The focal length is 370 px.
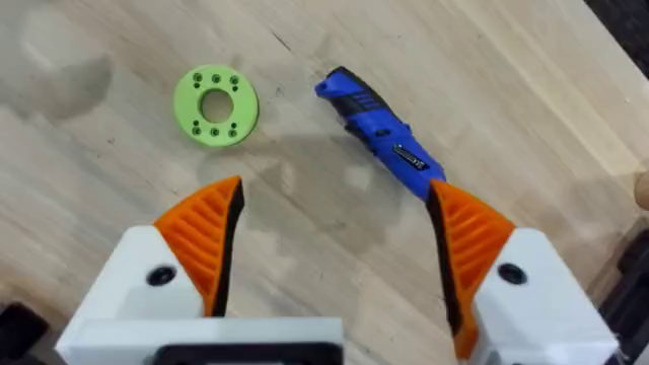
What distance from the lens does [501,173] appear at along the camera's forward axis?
0.503 meters

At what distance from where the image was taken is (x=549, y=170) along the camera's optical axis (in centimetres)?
51.8

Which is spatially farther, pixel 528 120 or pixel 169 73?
pixel 528 120

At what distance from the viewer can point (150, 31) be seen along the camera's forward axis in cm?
40.4

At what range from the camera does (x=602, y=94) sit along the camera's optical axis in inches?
20.64

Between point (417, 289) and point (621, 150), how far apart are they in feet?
1.193

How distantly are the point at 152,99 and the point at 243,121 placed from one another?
0.104 meters

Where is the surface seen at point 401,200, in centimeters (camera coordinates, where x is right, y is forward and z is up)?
(9.3, 47.8, -3.0)

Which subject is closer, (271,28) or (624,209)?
(271,28)

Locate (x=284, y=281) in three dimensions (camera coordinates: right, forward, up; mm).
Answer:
(-55, 459, -129)

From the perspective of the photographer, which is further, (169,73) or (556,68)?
(556,68)

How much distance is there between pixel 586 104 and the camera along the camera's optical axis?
1.707 ft

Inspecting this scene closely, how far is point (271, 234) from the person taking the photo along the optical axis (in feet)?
1.476

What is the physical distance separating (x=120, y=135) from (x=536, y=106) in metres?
0.525

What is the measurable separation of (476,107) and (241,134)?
11.92 inches

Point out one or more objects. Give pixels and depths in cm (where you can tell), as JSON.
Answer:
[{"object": "screwdriver", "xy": [377, 134]}, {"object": "green disc", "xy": [216, 106], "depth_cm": 41.9}]

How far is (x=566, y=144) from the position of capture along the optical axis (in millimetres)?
520

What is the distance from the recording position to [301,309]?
46.7 centimetres
